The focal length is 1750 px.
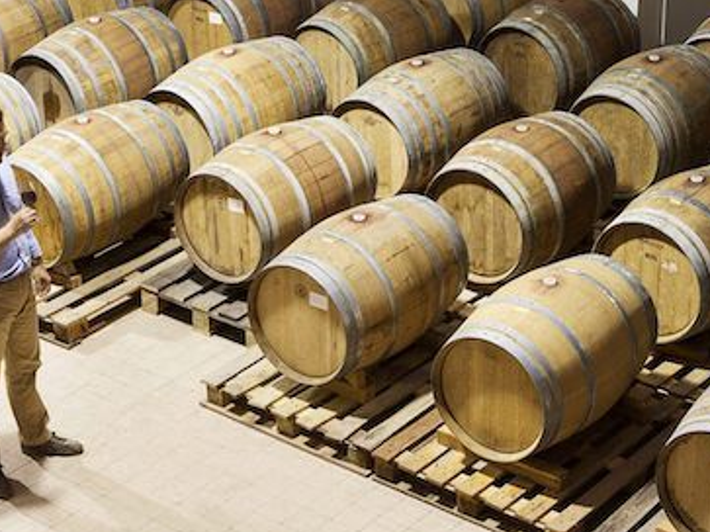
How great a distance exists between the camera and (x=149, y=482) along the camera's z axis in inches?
340

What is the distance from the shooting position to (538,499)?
8186 mm

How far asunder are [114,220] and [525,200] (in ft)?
8.05

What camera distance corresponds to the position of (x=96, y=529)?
327 inches

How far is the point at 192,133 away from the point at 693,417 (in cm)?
432

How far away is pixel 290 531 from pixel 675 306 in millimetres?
2274

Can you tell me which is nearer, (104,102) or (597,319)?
(597,319)

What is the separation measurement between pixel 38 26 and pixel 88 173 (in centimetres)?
253

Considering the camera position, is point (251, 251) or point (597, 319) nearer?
point (597, 319)

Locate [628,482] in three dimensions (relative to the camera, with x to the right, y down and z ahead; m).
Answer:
(1.29, 1.02, 8.26)

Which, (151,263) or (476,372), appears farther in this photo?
(151,263)

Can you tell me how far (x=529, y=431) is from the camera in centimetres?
804

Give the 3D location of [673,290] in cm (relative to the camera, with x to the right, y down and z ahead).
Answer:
(161, 12, 883)

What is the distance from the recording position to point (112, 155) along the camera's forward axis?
398 inches

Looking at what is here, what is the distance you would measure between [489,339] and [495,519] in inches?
37.8

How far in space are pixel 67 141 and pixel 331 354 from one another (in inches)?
91.6

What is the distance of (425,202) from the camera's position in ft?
29.5

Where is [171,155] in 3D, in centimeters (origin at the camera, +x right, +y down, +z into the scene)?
(-109, -65, 1037)

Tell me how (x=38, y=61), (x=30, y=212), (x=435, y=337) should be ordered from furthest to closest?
(x=38, y=61) → (x=435, y=337) → (x=30, y=212)

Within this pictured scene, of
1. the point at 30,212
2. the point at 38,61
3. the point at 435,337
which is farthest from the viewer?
the point at 38,61

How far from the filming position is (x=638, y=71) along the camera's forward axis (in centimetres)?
1037

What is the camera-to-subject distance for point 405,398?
9063mm

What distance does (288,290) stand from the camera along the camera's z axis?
8.71 meters
